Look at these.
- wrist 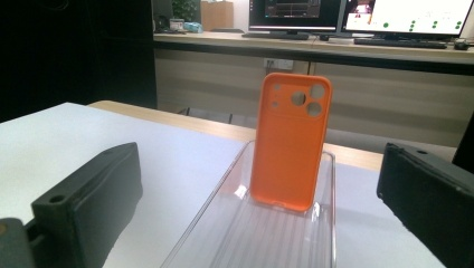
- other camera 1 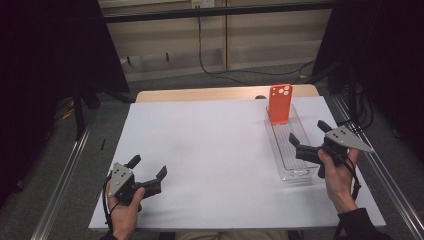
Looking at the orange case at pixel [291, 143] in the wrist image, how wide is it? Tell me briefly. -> roughly 7.5 centimeters
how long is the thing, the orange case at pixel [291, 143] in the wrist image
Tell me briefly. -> It measures roughly 15.5 centimeters.
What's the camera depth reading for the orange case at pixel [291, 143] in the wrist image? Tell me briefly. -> I'd say 27.7 centimeters.
